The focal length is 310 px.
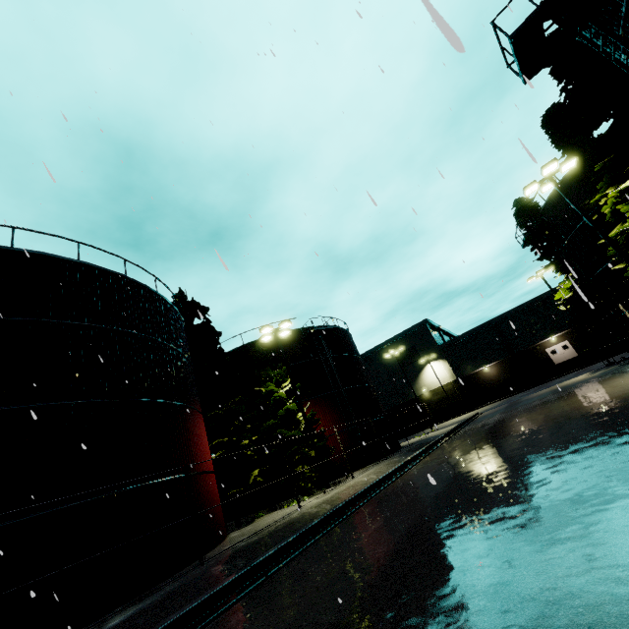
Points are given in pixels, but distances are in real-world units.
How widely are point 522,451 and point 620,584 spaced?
6.95m

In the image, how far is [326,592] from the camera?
4.59m

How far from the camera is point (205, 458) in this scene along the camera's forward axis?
604 inches

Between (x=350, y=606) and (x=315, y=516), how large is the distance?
896 centimetres

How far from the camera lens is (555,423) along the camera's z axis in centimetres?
1071

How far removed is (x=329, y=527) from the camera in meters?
8.40

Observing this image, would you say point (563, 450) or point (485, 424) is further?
point (485, 424)

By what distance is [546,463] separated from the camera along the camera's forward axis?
257 inches

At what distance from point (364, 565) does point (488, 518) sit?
210cm

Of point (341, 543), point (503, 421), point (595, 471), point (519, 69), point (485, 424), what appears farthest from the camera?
point (485, 424)

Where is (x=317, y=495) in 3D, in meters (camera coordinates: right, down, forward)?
(0.18, 9.73, 16.88)

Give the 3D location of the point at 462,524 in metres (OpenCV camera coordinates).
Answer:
(2.39, 3.39, 5.09)

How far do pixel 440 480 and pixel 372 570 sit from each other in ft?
17.2

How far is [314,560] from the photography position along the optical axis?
6.33m

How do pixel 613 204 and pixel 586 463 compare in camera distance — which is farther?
pixel 613 204

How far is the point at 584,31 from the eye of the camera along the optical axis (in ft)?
33.2

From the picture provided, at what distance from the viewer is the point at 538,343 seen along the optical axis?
4603 centimetres

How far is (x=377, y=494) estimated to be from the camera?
10766 millimetres

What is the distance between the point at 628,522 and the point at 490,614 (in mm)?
1886

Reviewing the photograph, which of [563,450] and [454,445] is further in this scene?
[454,445]

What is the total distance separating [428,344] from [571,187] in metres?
35.0

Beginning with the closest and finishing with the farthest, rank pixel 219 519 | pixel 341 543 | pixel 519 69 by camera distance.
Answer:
pixel 341 543 < pixel 519 69 < pixel 219 519

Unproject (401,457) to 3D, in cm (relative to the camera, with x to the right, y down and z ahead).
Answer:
(567, 933, 2052)
